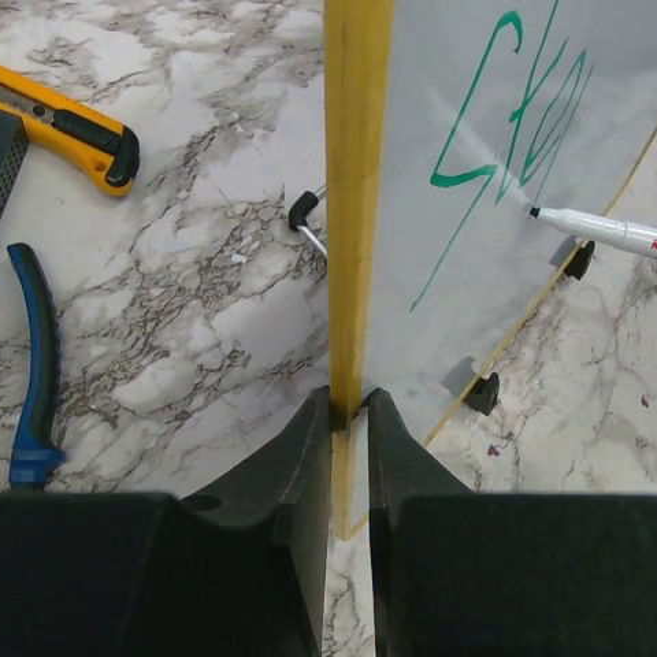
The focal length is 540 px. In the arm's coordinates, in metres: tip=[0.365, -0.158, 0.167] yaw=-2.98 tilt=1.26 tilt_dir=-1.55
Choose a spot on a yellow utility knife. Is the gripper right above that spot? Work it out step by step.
Yellow utility knife: pixel (91, 140)
Where the gripper would land: (352, 403)
Error right in the image ≈ -0.098 m
Error up in the image ≈ 0.152 m
Image right, in the arm's axes = (cos(yaw), sin(yaw)) = (cos(-2.98), sin(-2.98)) = (-0.987, -0.161)
Image up, in the arm's axes = (-sin(yaw), cos(yaw)) = (0.161, -0.987)
Move = error right * image right + error up * image up = -0.098 * (-0.987, -0.161) + 0.152 * (0.161, -0.987) = (0.121, -0.134) m
New position = tip + move = (0.365, -0.158) + (0.121, -0.134) = (0.486, -0.292) m
Distance to move = sqrt(0.121^2 + (-0.134)^2) = 0.181 m
Lined up (within 0.02 m)? 0.181 >= 0.02, so no
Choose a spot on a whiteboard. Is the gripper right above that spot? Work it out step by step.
Whiteboard: pixel (526, 103)
Where the gripper would land: (352, 403)
Error right in the image ≈ 0.011 m
Error up in the image ≈ 0.049 m
Image right, in the arm's axes = (cos(yaw), sin(yaw)) = (cos(-2.98), sin(-2.98)) = (-0.987, -0.161)
Image up, in the arm's axes = (-sin(yaw), cos(yaw)) = (0.161, -0.987)
Move = error right * image right + error up * image up = 0.011 * (-0.987, -0.161) + 0.049 * (0.161, -0.987) = (-0.003, -0.050) m
New position = tip + move = (0.365, -0.158) + (-0.003, -0.050) = (0.362, -0.208) m
Distance to move = sqrt((-0.003)^2 + (-0.050)^2) = 0.050 m
Lined up (within 0.02 m)? 0.050 >= 0.02, so no
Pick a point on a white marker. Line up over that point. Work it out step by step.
White marker: pixel (635, 238)
Where the gripper would land: (352, 403)
Error right in the image ≈ 0.090 m
Error up in the image ≈ 0.058 m
Image right, in the arm's axes = (cos(yaw), sin(yaw)) = (cos(-2.98), sin(-2.98)) = (-0.987, -0.161)
Image up, in the arm's axes = (-sin(yaw), cos(yaw)) = (0.161, -0.987)
Move = error right * image right + error up * image up = 0.090 * (-0.987, -0.161) + 0.058 * (0.161, -0.987) = (-0.079, -0.072) m
New position = tip + move = (0.365, -0.158) + (-0.079, -0.072) = (0.286, -0.230) m
Distance to move = sqrt((-0.079)^2 + (-0.072)^2) = 0.107 m
Lined up before moving (within 0.02 m)? 0.107 >= 0.02, so no
